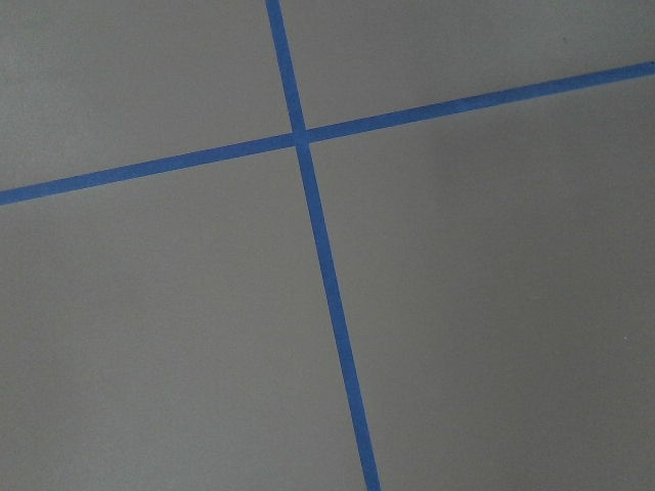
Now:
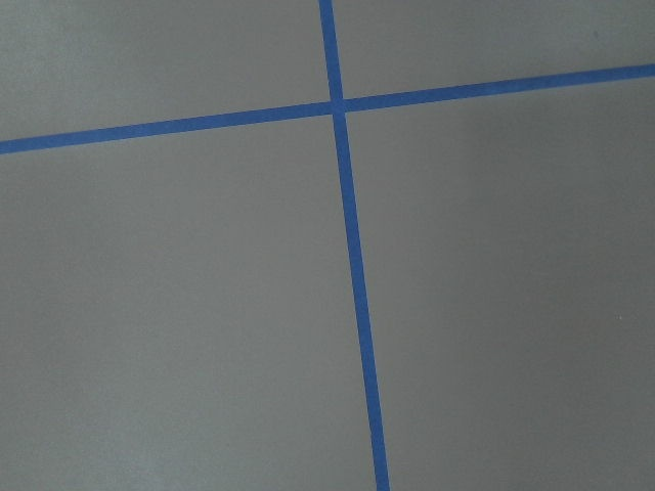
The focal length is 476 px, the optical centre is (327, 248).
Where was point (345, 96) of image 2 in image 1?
[307, 126]
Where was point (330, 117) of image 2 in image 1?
[293, 149]
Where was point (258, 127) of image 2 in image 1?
[218, 166]
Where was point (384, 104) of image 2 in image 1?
[349, 131]
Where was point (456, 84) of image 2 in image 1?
[424, 104]
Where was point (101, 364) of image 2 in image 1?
[66, 435]
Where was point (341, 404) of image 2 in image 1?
[330, 458]
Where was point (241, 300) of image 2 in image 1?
[212, 352]
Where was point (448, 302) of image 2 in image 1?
[437, 335]
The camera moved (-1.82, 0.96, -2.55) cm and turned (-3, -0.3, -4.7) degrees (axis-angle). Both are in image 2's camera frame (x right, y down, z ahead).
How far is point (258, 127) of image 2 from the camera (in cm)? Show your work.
In image 1: (218, 166)
Lens distortion: small
Without the rotation = (218, 166) rotated by (3, 0.3, 4.7) degrees = (228, 132)
Parallax in x = 228 - 258 = -30 px
Pixels from centre = 228 - 327 = -99 px
Depth = (focal length * move right - pixels from centre * move ahead) / parallax = (476 * (-1.82) - (-99) * (-2.55)) / (-30) = (-866.32 - 252.45) / (-30) = -1118.77 / (-30) = 37.3 cm
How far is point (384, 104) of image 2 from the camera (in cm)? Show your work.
In image 1: (349, 131)
Lens distortion: small
Without the rotation = (349, 131) rotated by (3, 0.3, 4.7) degrees = (363, 107)
Parallax in x = 363 - 384 = -21 px
Pixels from centre = 363 - 327 = 36 px
Depth = (focal length * move right - pixels from centre * move ahead) / parallax = (476 * (-1.82) - 36 * (-2.55)) / (-21) = (-866.32 - (-91.8)) / (-21) = -774.52 / (-21) = 36.9 cm
